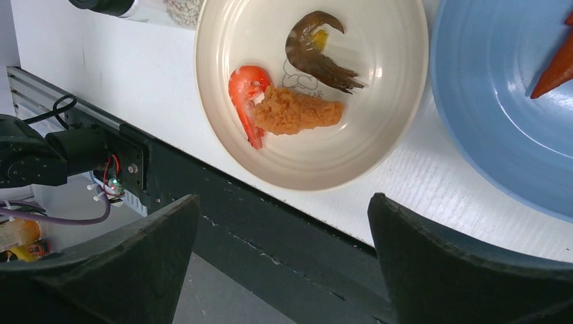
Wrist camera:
Prompt: A hand reaching in from which edge of the photo is more likely to knock the blue plate at (x=498, y=38), left or right?
[A] right
[B] left
Response: [A] right

Prompt: Which side should I shove the blue plate at (x=498, y=38) from, left or right, so it slides out of the frame across the more distant side edge?
[A] right
[B] left
Response: [A] right

